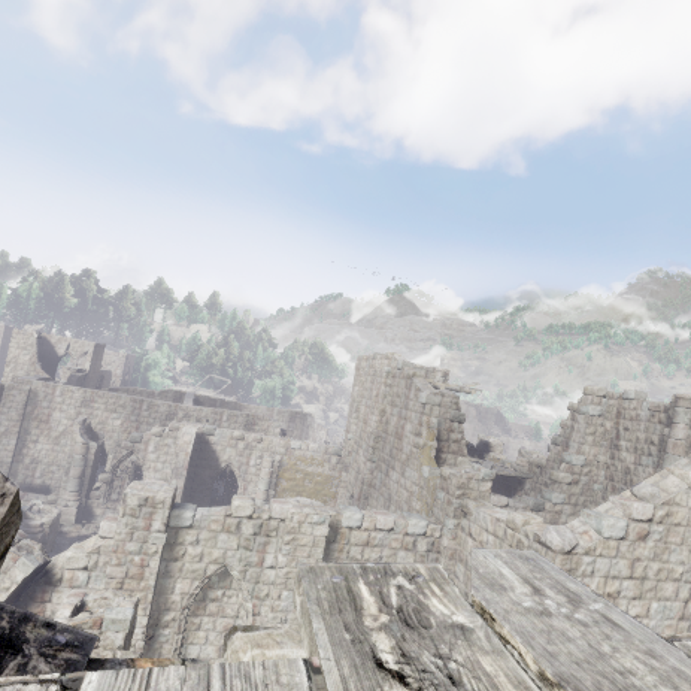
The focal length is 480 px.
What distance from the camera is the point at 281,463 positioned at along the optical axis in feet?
93.7

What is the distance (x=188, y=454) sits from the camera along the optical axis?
25027 millimetres

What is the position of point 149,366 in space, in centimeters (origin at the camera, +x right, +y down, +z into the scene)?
(-2988, 363, 7332)

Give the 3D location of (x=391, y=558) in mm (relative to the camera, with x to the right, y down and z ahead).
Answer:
(1503, 6996, 15205)

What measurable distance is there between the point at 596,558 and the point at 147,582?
38.8ft

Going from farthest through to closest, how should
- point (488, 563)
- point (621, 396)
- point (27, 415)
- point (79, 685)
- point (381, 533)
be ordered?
point (27, 415), point (621, 396), point (381, 533), point (488, 563), point (79, 685)

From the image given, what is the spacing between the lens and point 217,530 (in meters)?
14.0

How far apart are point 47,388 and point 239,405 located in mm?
15511

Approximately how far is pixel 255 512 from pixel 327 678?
14025 mm

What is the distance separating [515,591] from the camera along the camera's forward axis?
175cm

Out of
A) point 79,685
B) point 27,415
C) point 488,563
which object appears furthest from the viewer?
point 27,415

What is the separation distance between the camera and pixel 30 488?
28.6 meters

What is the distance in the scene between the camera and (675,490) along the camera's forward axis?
11974mm

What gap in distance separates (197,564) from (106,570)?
2393 mm

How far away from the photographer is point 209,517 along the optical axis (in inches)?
549

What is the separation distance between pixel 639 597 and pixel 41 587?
51.3ft

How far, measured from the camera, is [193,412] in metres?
31.2

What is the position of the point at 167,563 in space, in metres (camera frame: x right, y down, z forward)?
(-5.12, 6.37, 13.63)

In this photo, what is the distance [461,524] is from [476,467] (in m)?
2.14

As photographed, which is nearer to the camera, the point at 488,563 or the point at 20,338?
the point at 488,563

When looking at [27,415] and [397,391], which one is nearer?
[397,391]

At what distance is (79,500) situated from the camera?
83.8 ft

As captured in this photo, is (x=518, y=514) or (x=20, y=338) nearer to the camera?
(x=518, y=514)
